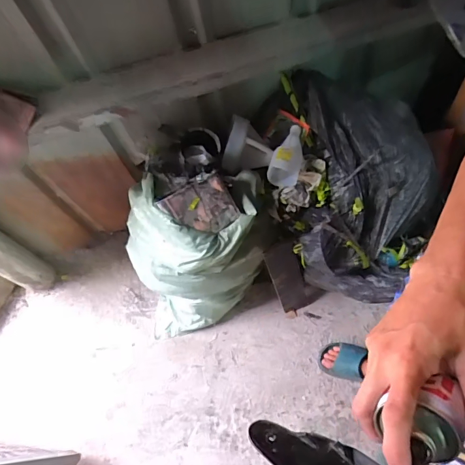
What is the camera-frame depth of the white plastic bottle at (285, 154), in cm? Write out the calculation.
Edges: (300, 127), (277, 187)
Actual size across the line of sight ≈ 17.9 cm
Size in pixels = √((300 − 277)² + (187 − 127)²) = 64 px
Focal length ≈ 400 px
Depth = focal length × actual size / size in pixels = 400 × 17.9 / 64 = 111.9 cm
